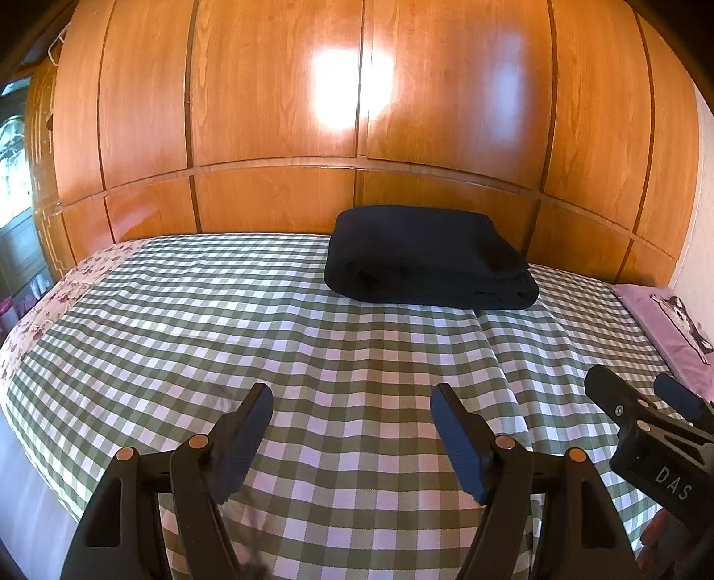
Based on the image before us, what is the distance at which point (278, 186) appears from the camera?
0.505 metres

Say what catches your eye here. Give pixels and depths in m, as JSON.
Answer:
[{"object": "dark pants", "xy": [429, 259], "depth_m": 0.307}, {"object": "checked bedspread", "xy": [268, 330], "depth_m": 0.286}, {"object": "wooden wardrobe", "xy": [277, 89], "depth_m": 0.384}]

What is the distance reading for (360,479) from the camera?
0.157 meters

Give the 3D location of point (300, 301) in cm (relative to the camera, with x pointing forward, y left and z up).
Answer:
(32.8, 6.1, 0.9)

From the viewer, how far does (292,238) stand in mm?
505

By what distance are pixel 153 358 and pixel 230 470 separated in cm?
25.3

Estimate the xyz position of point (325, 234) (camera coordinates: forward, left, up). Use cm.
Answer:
(55.8, 5.6, 15.6)

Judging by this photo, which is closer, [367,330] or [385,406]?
[385,406]

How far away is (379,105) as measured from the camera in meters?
0.393

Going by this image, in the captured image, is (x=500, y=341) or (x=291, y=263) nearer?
(x=500, y=341)

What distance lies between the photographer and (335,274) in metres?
0.304

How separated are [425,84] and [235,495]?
0.605 m

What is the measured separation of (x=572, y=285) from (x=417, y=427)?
1.595 feet

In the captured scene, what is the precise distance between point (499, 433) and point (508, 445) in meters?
0.131

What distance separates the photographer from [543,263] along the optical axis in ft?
1.726

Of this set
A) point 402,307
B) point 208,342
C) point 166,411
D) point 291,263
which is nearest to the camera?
point 166,411

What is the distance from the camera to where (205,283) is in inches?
14.35

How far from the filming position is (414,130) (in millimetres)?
415
